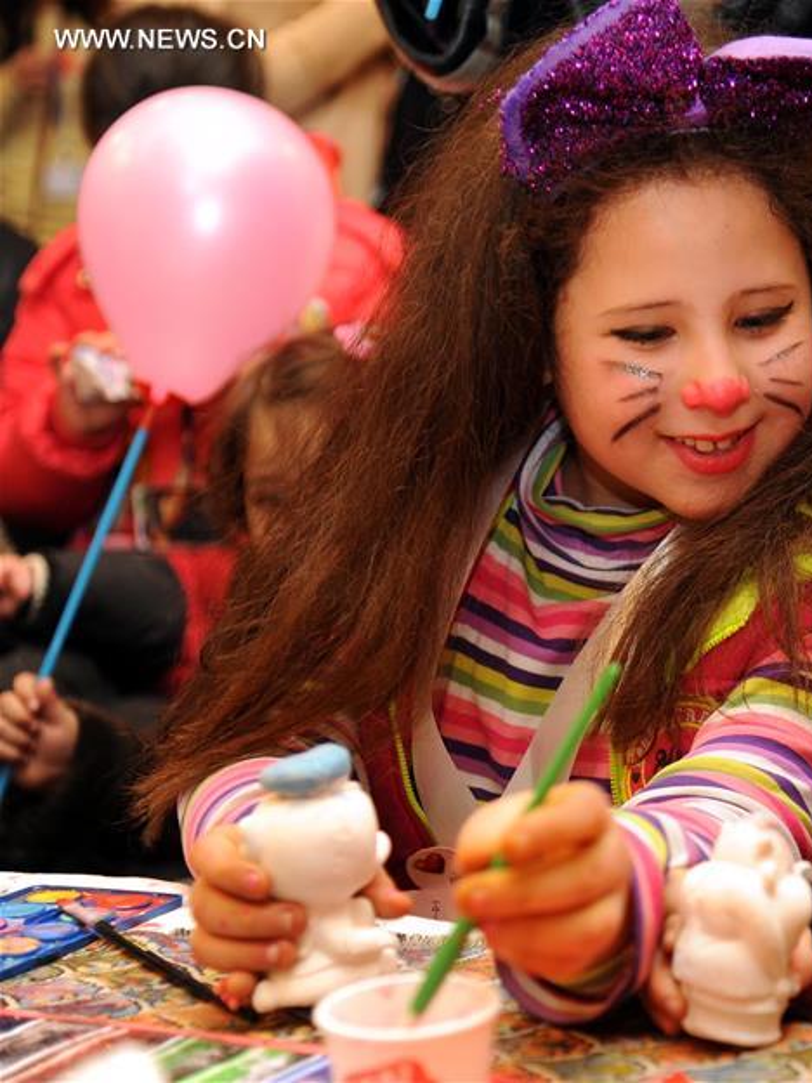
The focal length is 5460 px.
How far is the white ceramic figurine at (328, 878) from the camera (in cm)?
245.6
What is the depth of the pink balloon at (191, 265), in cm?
327.6
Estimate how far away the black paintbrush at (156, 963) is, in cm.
252.9
